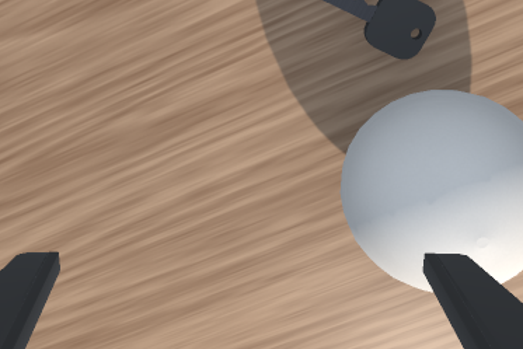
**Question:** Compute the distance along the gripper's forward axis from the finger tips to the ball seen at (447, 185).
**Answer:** 2.4 in.

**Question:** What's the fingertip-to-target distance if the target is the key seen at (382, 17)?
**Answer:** 5.2 in.

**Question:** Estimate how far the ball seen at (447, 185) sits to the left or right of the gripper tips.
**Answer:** 2.4 in to the right.

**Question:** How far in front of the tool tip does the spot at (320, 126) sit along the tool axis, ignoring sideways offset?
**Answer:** 4.8 in.

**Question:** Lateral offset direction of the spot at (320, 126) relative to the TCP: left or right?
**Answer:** Right.

